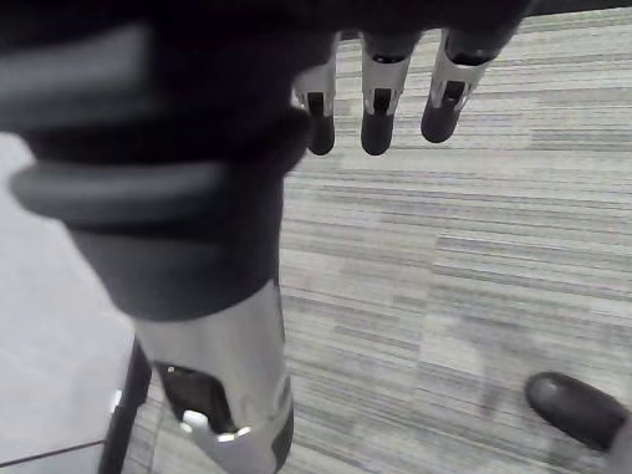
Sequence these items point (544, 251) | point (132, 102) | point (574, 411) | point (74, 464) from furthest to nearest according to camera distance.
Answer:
1. point (74, 464)
2. point (544, 251)
3. point (574, 411)
4. point (132, 102)

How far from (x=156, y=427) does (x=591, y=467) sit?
0.776 meters

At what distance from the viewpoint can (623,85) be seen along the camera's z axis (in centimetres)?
58.1

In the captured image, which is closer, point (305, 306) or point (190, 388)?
point (190, 388)

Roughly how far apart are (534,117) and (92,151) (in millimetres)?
729

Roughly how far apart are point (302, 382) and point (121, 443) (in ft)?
1.239

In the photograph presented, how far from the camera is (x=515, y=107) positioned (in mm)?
644

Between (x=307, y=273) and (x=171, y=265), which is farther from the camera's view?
(x=307, y=273)

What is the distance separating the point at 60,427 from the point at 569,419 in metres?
0.784

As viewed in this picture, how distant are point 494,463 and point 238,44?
0.657 m

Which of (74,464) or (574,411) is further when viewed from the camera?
(74,464)

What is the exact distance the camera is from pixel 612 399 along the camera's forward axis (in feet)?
1.600

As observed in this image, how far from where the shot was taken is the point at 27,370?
58.4 cm

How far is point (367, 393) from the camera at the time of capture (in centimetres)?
63.3

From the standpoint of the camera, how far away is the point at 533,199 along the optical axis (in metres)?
0.595

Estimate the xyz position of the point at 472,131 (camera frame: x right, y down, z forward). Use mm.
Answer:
(278, -188, 667)

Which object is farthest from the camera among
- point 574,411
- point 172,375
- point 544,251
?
point 544,251

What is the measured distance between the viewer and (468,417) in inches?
21.99

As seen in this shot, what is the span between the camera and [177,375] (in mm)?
65

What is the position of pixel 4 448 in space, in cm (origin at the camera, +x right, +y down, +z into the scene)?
(-46.7, 31.8, 55.7)

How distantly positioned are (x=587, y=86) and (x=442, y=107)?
633 millimetres

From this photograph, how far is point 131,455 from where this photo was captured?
0.745 m

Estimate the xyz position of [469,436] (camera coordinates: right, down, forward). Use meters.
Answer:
(0.230, 0.299, 0.552)
